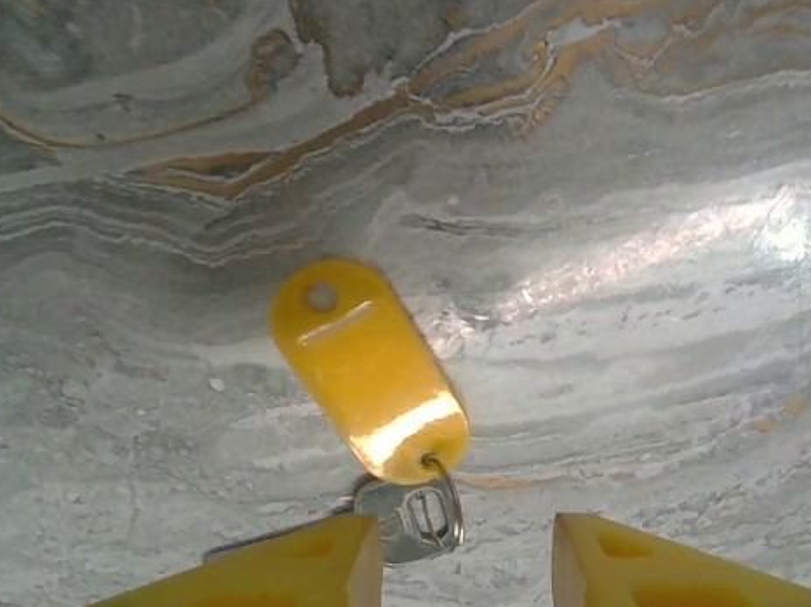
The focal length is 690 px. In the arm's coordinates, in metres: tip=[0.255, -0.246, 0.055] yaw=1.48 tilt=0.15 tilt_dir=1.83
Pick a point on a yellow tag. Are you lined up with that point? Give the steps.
Yellow tag: pixel (369, 371)
Where the gripper would land: (437, 415)
Gap right in the picture ≈ -0.012 m
Gap up in the picture ≈ 0.009 m
Picture right, in the arm's axes = (cos(yaw), sin(yaw)) = (cos(1.48), sin(1.48)) = (0.091, 0.996)
Picture up, in the arm's axes = (-sin(yaw), cos(yaw)) = (-0.996, 0.091)
Move = gap right × picture right + gap up × picture up = -0.012 × (0.091, 0.996) + 0.009 × (-0.996, 0.091) = (-0.010, -0.011) m
New position = tip + move = (0.255, -0.246) + (-0.010, -0.011) = (0.245, -0.257) m
Length of the move = √((-0.010)² + (-0.011)²) = 0.015 m
Lined up (within 0.02 m)? 0.015 < 0.02, so yes
